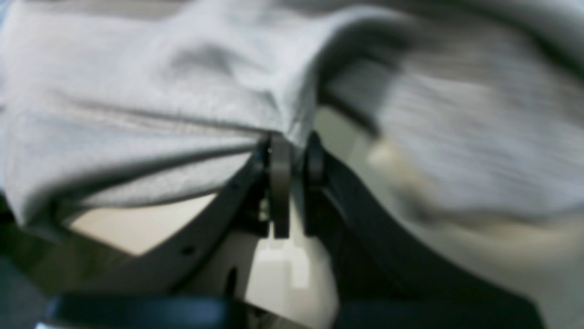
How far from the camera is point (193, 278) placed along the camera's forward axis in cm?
5.2

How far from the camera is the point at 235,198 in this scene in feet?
0.258

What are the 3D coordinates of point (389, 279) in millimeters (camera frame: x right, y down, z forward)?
(20, 23, 51)

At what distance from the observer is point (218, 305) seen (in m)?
0.038

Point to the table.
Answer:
[137,228]

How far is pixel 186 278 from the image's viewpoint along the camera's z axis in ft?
0.166

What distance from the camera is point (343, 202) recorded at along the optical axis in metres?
0.075

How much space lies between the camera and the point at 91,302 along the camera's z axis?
39mm

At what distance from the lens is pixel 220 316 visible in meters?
0.038

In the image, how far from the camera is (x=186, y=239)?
0.062m
